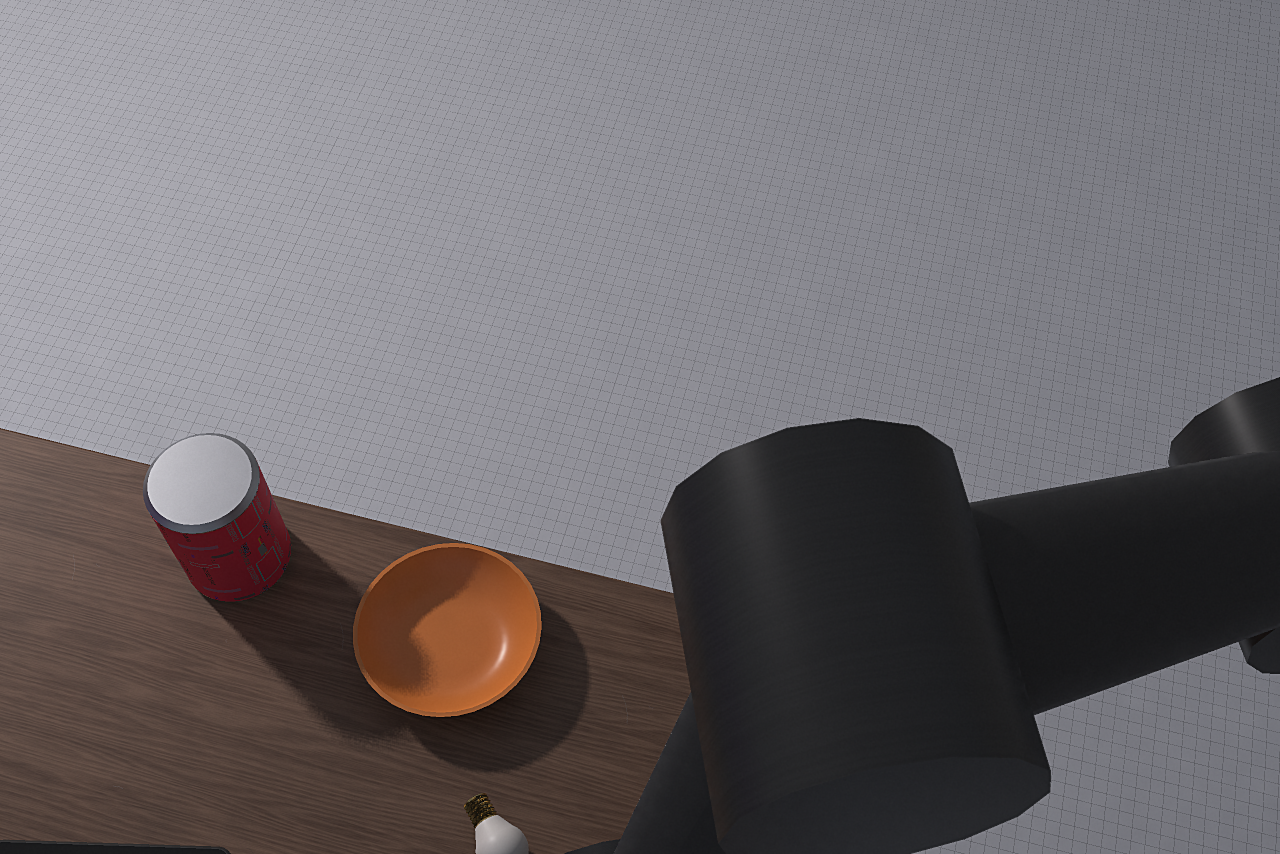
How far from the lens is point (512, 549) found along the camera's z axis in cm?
195.3

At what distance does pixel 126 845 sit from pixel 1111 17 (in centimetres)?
214.2

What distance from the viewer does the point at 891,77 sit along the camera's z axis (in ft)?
7.892

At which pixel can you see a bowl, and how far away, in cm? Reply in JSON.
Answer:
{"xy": [447, 629], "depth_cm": 99.9}

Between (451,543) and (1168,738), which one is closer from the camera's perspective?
(451,543)

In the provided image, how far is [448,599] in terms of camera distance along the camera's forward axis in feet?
3.317

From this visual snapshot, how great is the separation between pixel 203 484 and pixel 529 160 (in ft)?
4.763

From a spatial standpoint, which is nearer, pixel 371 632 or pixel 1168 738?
pixel 371 632

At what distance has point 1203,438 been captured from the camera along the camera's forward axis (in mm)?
684

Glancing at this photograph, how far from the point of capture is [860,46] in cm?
244.3

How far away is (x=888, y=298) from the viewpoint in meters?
2.170

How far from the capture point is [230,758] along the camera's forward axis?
95.6 cm

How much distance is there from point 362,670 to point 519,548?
0.997m

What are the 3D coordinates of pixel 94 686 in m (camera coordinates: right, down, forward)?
(-0.364, 0.173, 0.982)

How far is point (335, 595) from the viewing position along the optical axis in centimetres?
101.7

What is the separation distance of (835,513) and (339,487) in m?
1.643

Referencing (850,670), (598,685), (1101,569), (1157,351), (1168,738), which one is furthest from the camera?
(1157,351)

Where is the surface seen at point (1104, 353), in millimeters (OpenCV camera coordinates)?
(670, -106, 2119)
